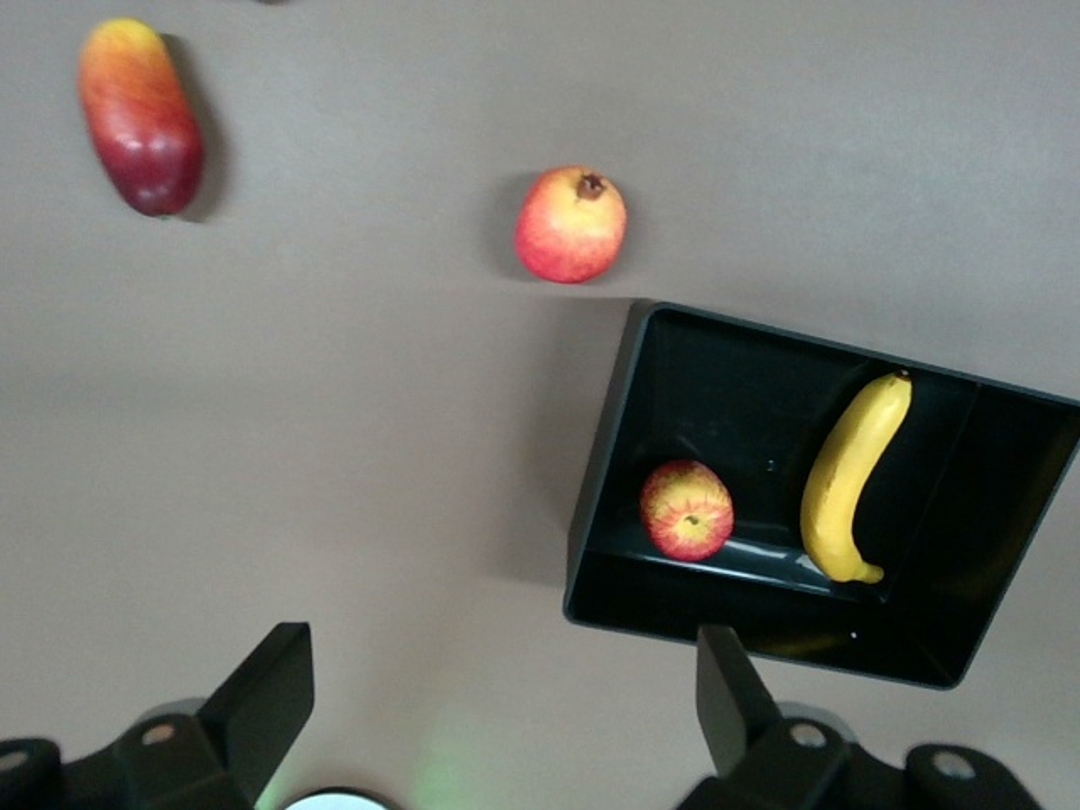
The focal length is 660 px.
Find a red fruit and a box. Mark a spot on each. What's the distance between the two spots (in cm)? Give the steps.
Red fruit: at (140, 122), depth ≈ 41.7 cm
Box: at (745, 397), depth ≈ 53.9 cm
Gap in the image plane ≈ 45.9 cm
Depth gap = 53.9 − 41.7 = 12.2 cm
Total distance = √(gap in the image plane² + depth gap²) = √(45.9² + 12.2²) = 47.5 cm
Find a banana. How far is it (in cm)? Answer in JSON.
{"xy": [853, 448], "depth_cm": 51.4}
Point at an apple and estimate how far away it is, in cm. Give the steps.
Location: (571, 220)
Opposite edges: (552, 281), (590, 169)
Size in pixels = √((590 − 552)² + (281 − 169)²) = 118 px
Physical size ≈ 7.7 cm
Distance from the camera = focal length × physical size / size in pixels = 660 × 7.7 / 118 = 43.1 cm
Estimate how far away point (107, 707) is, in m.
0.613
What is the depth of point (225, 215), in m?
0.486
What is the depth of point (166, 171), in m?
0.433
